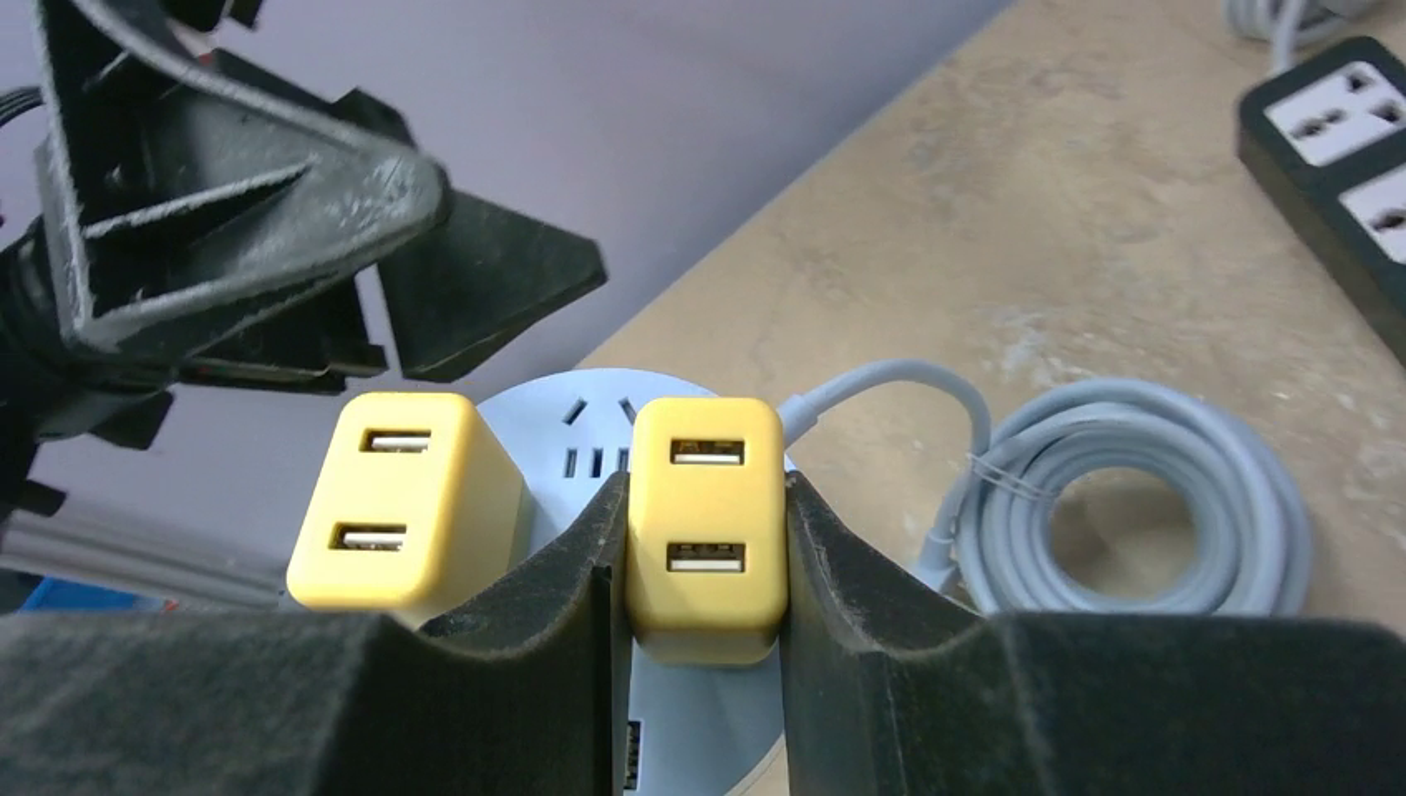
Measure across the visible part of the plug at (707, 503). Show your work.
Real span ≈ 4.4 cm
Edge pixels: (707, 398), (707, 664)
Span in pixels = 664 − 398 = 266 px
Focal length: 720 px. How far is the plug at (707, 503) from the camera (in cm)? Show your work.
Depth = focal length × real span ÷ span in pixels = 720 × 4.4 ÷ 266 = 11.9 cm
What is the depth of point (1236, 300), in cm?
30.6
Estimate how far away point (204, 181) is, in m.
0.161
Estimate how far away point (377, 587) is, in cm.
11.3
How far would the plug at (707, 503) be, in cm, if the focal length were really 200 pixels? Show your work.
Depth = focal length × real span ÷ span in pixels = 200 × 4.4 ÷ 266 = 3.3 cm
